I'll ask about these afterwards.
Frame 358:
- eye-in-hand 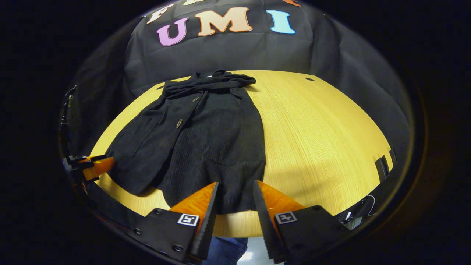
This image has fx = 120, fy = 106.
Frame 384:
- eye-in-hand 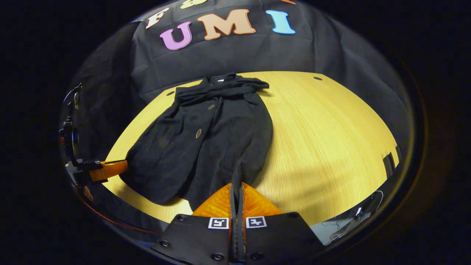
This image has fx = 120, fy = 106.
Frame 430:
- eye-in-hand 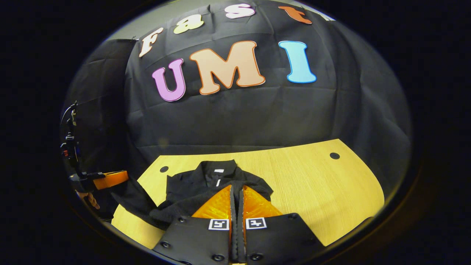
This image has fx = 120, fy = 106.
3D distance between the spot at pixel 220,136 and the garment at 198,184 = 0.374 m
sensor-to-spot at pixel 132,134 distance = 0.836 m
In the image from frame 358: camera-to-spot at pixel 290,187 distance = 0.144 m
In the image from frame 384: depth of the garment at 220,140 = 0.239 m
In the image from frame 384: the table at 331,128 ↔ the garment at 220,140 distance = 0.268 m
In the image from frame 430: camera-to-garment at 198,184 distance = 0.401 m
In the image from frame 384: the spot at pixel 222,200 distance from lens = 0.108 m
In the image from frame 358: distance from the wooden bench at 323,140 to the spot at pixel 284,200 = 0.188 m
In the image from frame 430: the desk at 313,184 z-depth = 0.321 m
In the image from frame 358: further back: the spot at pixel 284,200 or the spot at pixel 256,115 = the spot at pixel 256,115
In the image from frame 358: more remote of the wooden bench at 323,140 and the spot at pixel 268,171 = the wooden bench at 323,140
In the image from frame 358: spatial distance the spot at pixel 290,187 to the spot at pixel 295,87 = 0.451 m
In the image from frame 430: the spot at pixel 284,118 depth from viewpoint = 0.574 m
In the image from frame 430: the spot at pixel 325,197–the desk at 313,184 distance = 0.077 m
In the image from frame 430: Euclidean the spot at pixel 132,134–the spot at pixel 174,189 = 0.902 m
